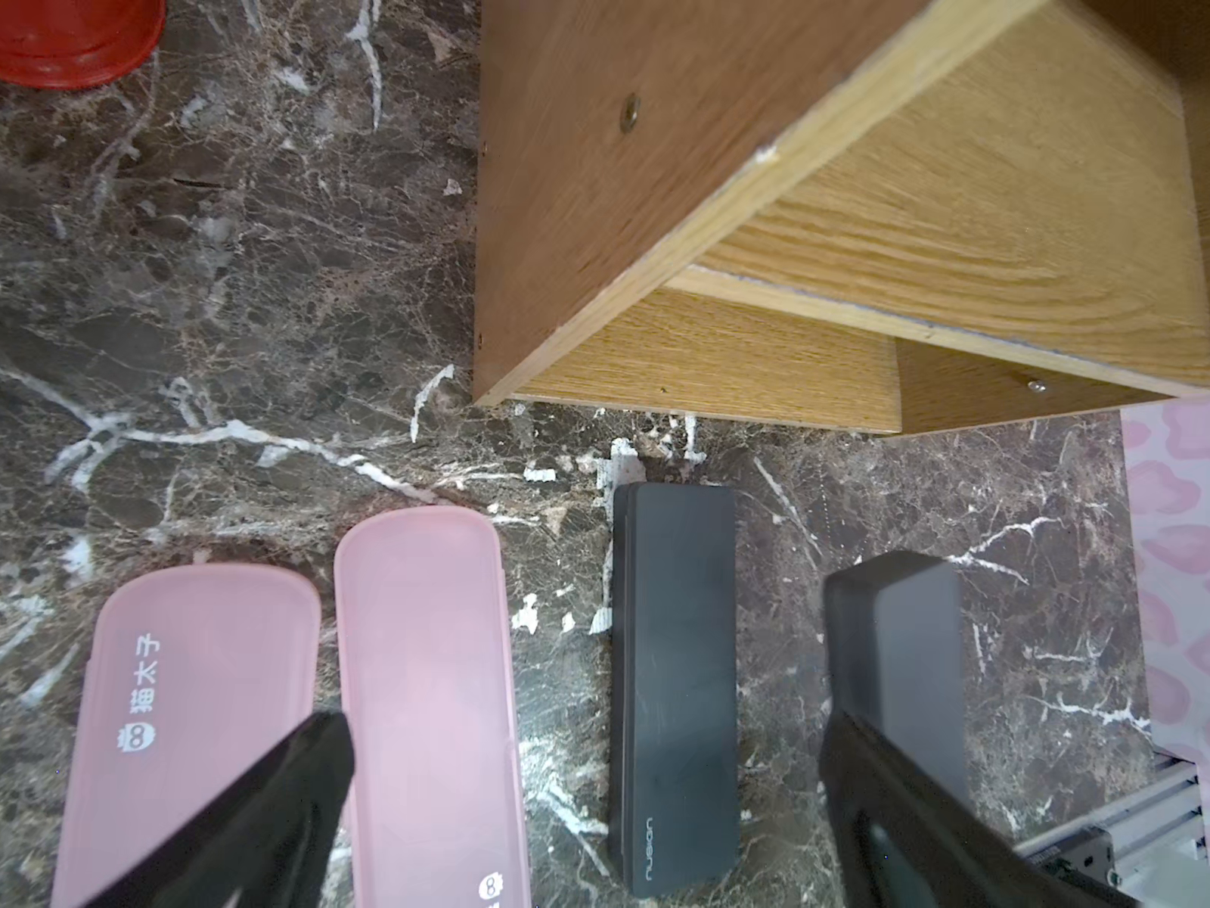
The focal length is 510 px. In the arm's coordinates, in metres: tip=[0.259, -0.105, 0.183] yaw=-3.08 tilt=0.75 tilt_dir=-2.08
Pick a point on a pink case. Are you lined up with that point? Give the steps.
Pink case: at (215, 622)
Spot straight below the gripper: (433, 618)
Error right in the image ≈ -0.081 m
Error up in the image ≈ 0.004 m
Image right, in the arm's axes = (cos(yaw), sin(yaw)) = (cos(-3.08), sin(-3.08)) = (-0.998, -0.062)
Image up, in the arm's axes = (-sin(yaw), cos(yaw)) = (0.062, -0.998)
Move = error right × image right + error up × image up = -0.081 × (-0.998, -0.062) + 0.004 × (0.062, -0.998) = (0.081, 0.001) m
New position = tip + move = (0.259, -0.105) + (0.081, 0.001) = (0.340, -0.104) m
Length of the move = √(0.081² + 0.001²) = 0.081 m
Lined up (within 0.02 m)? 0.081 ≥ 0.02, so no
